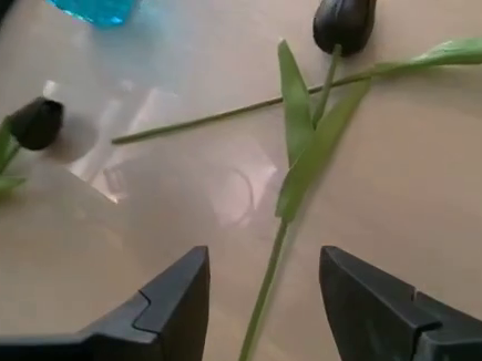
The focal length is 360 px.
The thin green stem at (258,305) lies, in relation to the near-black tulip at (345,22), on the left side of it in the image.
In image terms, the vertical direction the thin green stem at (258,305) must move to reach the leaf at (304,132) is up.
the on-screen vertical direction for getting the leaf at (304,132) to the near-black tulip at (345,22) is up
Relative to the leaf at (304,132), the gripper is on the left.
